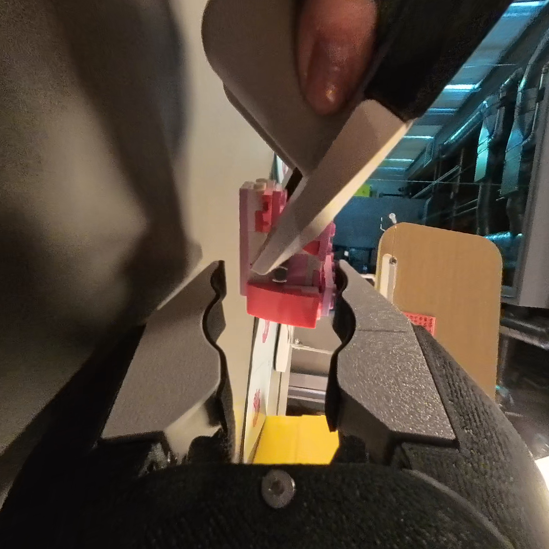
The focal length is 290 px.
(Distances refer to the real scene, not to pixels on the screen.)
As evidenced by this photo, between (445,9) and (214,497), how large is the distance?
10.7 centimetres

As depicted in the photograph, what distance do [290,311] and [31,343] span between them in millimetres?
86

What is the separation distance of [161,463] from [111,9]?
116 millimetres

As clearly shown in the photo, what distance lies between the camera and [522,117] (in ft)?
10.519

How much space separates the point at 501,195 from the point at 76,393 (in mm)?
4488

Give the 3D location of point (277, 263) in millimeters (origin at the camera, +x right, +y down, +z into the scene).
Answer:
(1, -4, 105)

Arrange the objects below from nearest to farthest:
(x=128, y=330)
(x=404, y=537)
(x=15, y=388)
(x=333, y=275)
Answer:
(x=404, y=537) < (x=15, y=388) < (x=128, y=330) < (x=333, y=275)

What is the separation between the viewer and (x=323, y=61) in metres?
0.075

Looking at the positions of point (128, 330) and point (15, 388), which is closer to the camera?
point (15, 388)

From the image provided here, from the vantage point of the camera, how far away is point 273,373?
1.402 feet

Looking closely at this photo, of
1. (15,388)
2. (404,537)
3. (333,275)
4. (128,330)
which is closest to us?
(404,537)

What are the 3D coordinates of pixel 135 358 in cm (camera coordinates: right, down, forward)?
(-3.9, 2.4, 8.1)

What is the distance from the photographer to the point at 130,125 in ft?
0.304

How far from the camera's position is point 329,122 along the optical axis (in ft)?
0.273

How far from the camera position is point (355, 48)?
0.239 ft

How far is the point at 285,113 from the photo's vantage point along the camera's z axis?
0.274 feet

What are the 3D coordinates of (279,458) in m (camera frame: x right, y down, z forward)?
(0.006, 0.217, 0.328)

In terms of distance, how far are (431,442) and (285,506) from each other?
3.4 centimetres

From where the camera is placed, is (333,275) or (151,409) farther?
(333,275)

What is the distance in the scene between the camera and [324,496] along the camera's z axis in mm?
47

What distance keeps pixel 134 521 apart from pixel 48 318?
50 millimetres

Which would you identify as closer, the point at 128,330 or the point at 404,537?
the point at 404,537

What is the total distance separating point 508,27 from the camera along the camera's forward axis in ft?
11.950
